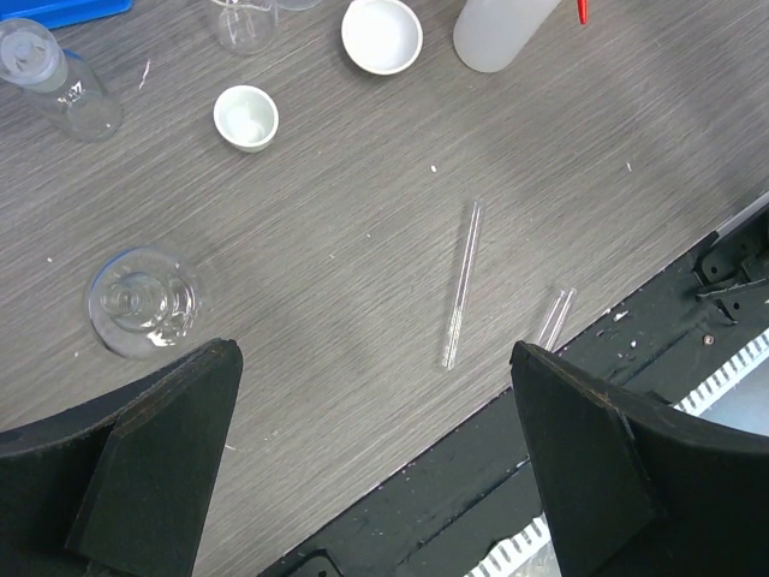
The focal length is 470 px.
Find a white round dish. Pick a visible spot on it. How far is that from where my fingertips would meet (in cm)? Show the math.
Where the fingertips would meet: pixel (375, 349), depth ≈ 14.9 cm
White round dish: pixel (380, 29), depth ≈ 38.3 cm
Ahead = object depth - fingertip depth = 38.3 - 14.9 = 23.4 cm
Right of the fingertips ≈ -0.1 cm
Down from the fingertips ≈ -23.2 cm
Straight-line distance = √(ahead² + right² + down²) = √(23.4² + (-0.1)² + (-23.2)²) = 33.0 cm
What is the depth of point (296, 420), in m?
0.37
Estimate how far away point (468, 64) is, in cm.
40.5
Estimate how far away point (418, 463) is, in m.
0.39
